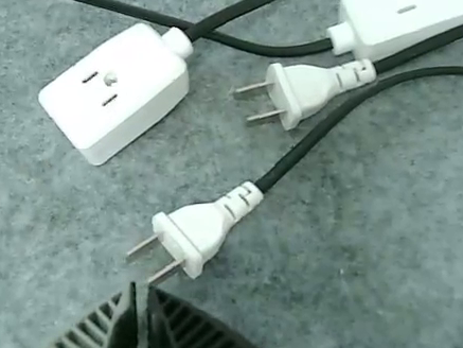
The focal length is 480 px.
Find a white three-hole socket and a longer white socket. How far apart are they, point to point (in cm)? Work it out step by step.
White three-hole socket: at (119, 91), depth ~ 15.0 cm
Longer white socket: at (409, 5), depth ~ 15.8 cm
Gap in the image plane ~ 9.8 cm
Depth gap = 15.8 - 15.0 = 0.8 cm
Distance = sqrt(gap in the image plane**2 + depth gap**2) = sqrt(9.8**2 + 0.8**2) = 9.8 cm
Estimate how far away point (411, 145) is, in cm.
16.1
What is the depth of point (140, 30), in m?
0.155
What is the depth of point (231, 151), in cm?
16.1
